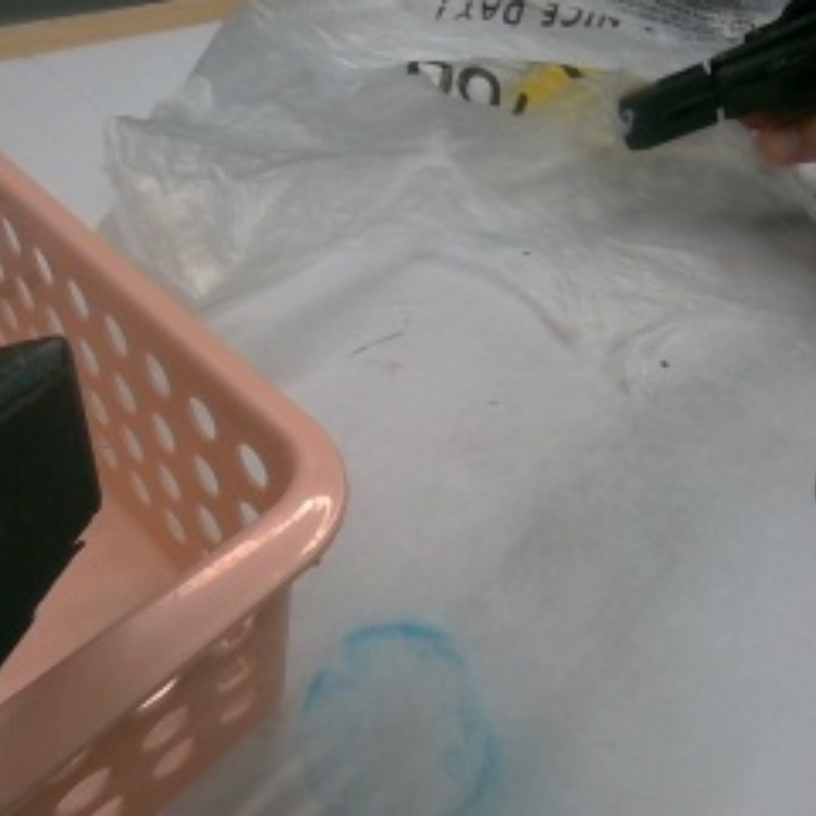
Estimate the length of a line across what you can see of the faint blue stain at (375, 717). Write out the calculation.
Actual size ≈ 4.4 cm
Edges: (297, 717), (484, 717)
Size in pixels = 484 − 297 = 187 px
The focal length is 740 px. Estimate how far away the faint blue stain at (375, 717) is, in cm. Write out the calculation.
Distance = focal length × actual size ÷ size in pixels = 740 × 4.4 ÷ 187 = 17.4 cm
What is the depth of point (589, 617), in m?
0.196
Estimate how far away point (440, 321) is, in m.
0.275
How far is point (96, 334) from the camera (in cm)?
15.6
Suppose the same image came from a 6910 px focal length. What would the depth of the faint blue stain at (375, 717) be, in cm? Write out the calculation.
Distance = focal length × actual size ÷ size in pixels = 6910 × 4.4 ÷ 187 = 162.6 cm
